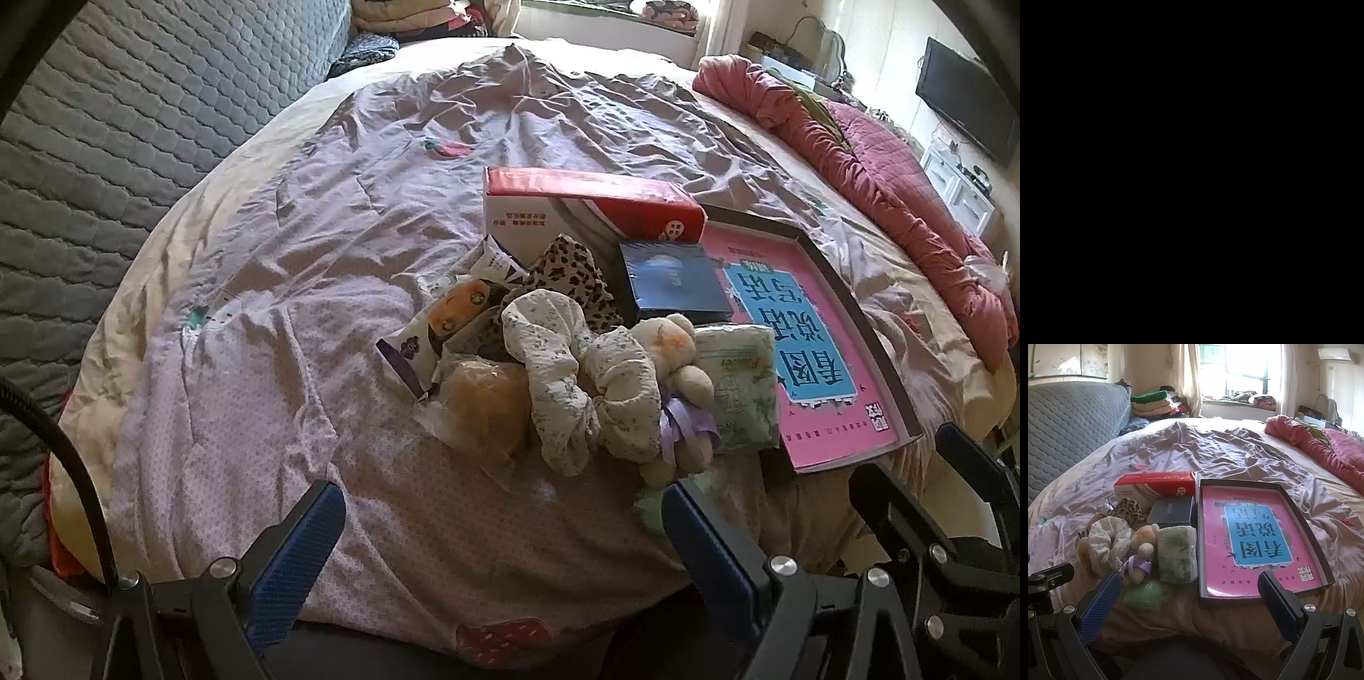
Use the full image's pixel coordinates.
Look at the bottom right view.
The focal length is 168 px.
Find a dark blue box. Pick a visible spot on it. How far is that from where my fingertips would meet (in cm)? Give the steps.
Where the fingertips would meet: pixel (1192, 571), depth ≈ 12.9 cm
Dark blue box: pixel (1171, 513), depth ≈ 28.2 cm
Forward = object depth - fingertip depth = 28.2 - 12.9 = 15.3 cm
Right of the fingertips ≈ -3.4 cm
Down from the fingertips ≈ -5.6 cm
Straight-line distance = √(forward² + right² + down²) = √(15.3² + (-3.4)² + (-5.6)²) = 16.6 cm
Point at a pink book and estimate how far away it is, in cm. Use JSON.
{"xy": [1248, 529], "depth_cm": 31.9}
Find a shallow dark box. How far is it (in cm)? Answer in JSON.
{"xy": [1299, 517], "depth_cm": 31.2}
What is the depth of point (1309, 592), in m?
0.193
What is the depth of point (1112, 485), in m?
0.483
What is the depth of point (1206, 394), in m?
2.664
